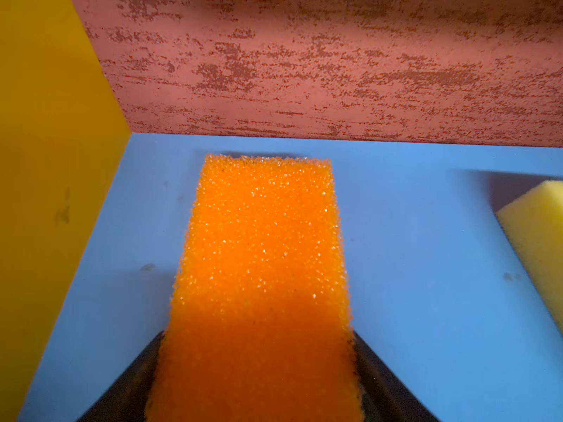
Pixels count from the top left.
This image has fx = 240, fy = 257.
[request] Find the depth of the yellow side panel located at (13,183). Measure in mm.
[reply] 74 mm
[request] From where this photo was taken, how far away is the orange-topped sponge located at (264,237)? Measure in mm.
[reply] 103 mm
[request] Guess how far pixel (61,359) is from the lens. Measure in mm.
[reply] 88 mm
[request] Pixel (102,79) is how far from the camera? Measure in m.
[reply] 0.122 m
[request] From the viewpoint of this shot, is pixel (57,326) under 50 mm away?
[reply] no
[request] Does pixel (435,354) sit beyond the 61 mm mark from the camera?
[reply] yes
